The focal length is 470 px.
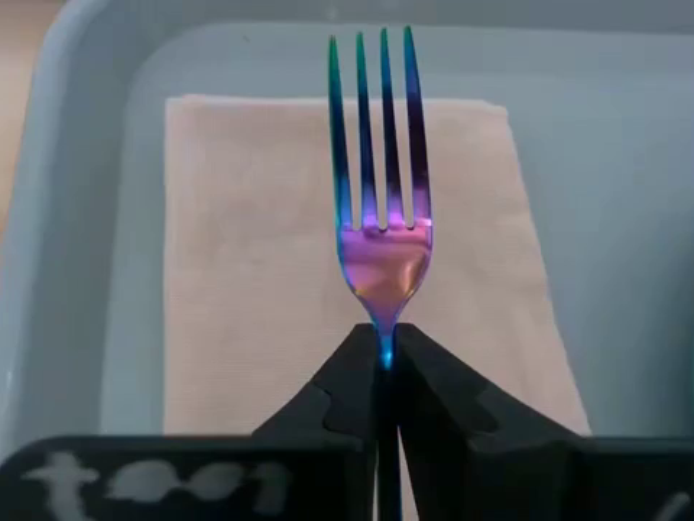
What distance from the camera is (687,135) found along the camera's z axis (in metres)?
0.20

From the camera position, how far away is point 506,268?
157 mm

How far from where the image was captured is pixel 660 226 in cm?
17.7

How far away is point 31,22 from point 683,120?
0.27 meters

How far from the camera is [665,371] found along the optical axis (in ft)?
0.50

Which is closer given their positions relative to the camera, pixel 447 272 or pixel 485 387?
pixel 485 387

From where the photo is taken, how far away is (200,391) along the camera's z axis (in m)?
0.13

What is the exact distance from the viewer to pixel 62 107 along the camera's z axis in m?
0.14

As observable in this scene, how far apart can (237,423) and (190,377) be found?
0.062 feet

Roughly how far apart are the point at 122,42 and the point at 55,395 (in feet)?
0.38

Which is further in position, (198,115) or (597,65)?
(597,65)

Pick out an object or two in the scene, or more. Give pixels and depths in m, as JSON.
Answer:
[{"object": "tan napkin", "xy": [243, 275], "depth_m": 0.147}, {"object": "tray", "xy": [70, 230], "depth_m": 0.131}, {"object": "iridescent fork", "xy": [385, 261], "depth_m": 0.105}]

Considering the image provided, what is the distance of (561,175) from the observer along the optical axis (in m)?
0.18

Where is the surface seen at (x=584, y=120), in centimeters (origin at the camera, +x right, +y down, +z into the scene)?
(9.8, -5.7, 19.2)

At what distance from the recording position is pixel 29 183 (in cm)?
13.0

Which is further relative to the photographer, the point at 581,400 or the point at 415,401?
the point at 581,400

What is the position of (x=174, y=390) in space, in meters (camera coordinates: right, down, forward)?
(-0.048, 0.036, 0.130)

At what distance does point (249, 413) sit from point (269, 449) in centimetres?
10.1
